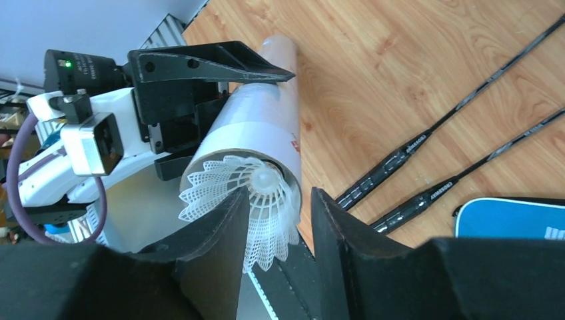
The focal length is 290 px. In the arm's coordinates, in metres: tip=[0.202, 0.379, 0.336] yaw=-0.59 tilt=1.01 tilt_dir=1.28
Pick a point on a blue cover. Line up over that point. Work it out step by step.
Blue cover: pixel (491, 217)
Going straight down, the gripper lands at: (278, 191)
Offset right in the picture ≈ 0.151 m
Offset up in the picture ≈ -0.044 m
Picture right, in the arm's axes = (cos(yaw), sin(yaw)) = (cos(-0.59), sin(-0.59)) = (0.831, -0.556)
Picture up, in the arm's axes = (-sin(yaw), cos(yaw)) = (0.556, 0.831)
Move = offset right × picture right + offset up × picture up = 0.151 × (0.831, -0.556) + (-0.044) × (0.556, 0.831) = (0.101, -0.121) m
Target = tip + move = (0.202, 0.379) + (0.101, -0.121) = (0.303, 0.258) m
Distance to move = √(0.101² + (-0.121)²) = 0.158 m
Lined up to begin with (within 0.02 m)? 0.158 ≥ 0.02, so no
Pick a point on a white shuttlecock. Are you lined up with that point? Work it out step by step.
White shuttlecock: pixel (234, 173)
Going straight down, the gripper lands at: (278, 191)
Offset right in the picture ≈ -0.022 m
Offset up in the picture ≈ 0.011 m
Picture right, in the arm's axes = (cos(yaw), sin(yaw)) = (cos(-0.59), sin(-0.59)) = (0.831, -0.556)
Picture up, in the arm's axes = (-sin(yaw), cos(yaw)) = (0.556, 0.831)
Move = offset right × picture right + offset up × picture up = -0.022 × (0.831, -0.556) + 0.011 × (0.556, 0.831) = (-0.012, 0.021) m
Target = tip + move = (0.202, 0.379) + (-0.012, 0.021) = (0.190, 0.400) m
Distance to move = √((-0.012)² + 0.021²) = 0.024 m
Lined up (within 0.02 m)? 0.024 ≥ 0.02, so no
